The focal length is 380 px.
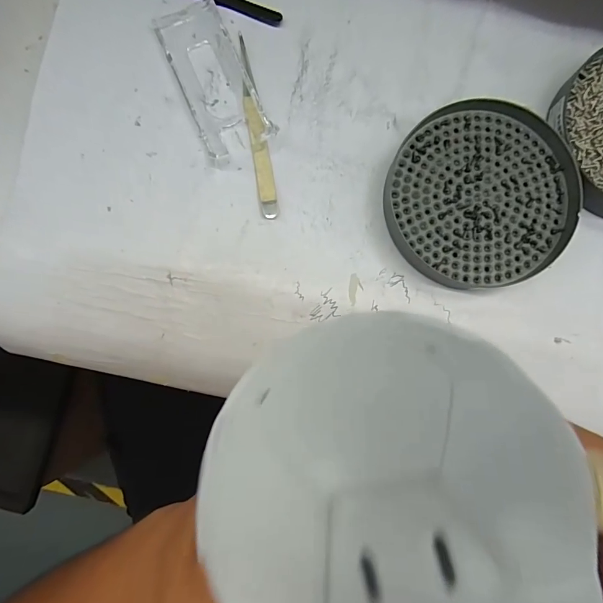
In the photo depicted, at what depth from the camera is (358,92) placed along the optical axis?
0.254 meters

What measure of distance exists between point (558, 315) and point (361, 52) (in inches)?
8.48

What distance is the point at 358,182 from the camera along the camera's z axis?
0.821 feet

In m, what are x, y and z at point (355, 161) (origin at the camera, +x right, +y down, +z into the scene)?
(0.035, -0.092, 0.251)

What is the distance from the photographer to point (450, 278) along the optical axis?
0.768ft

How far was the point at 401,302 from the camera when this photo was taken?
243mm

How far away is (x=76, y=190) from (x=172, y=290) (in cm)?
9.1

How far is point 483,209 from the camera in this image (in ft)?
0.779

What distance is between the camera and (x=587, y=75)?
0.241 meters

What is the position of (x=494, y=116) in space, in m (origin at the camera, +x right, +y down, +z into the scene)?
(0.123, -0.117, 0.242)

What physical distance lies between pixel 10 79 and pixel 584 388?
423 mm

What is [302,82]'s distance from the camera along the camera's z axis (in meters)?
0.255

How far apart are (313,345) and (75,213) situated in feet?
0.574

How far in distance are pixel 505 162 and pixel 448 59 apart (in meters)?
0.080

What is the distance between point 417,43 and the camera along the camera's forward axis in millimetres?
254

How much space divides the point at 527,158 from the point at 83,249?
28.8cm

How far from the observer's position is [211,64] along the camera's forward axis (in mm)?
254

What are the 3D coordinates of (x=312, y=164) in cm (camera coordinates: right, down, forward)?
(0.7, -9.0, 25.1)
